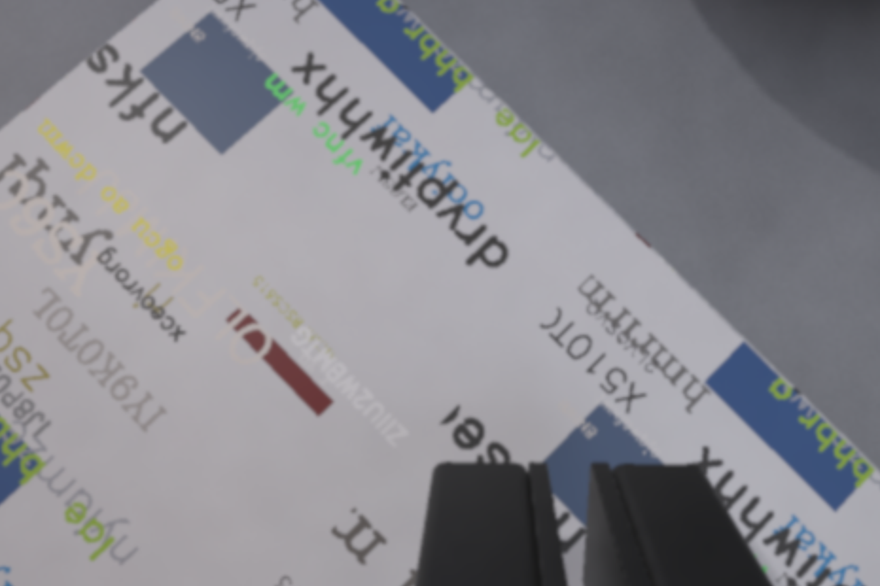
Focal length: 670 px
[request] Where is the box seen at 292,377 left-right relative to the gripper fingers, and how far in mm?
[reply] 42 left
[request] Hey, is point 67,507 within 200 mm of your fingertips right now?
[reply] yep
[request] Is 39 mm more than the distance from the fingertips to point 23,414?
[reply] nope
